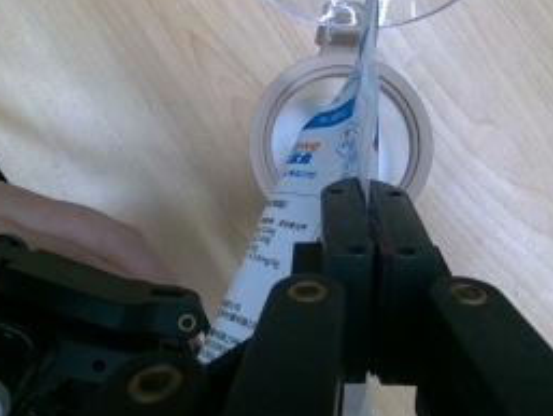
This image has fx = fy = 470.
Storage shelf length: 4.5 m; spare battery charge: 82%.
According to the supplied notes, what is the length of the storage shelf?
The storage shelf is 4.5 m long.

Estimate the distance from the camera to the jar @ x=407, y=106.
around 196 millimetres

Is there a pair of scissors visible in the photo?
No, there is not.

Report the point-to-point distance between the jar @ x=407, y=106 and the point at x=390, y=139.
around 16 millimetres

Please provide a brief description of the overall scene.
A black robotic gripper holds a printed white and blue packet above a round, pale container with an open transparent lid. The container rests on a light wood-grain surface. Another black mechanical part and part of a person's arm or hand are visible on the left.

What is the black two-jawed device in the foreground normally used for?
Grasping and holding objects.

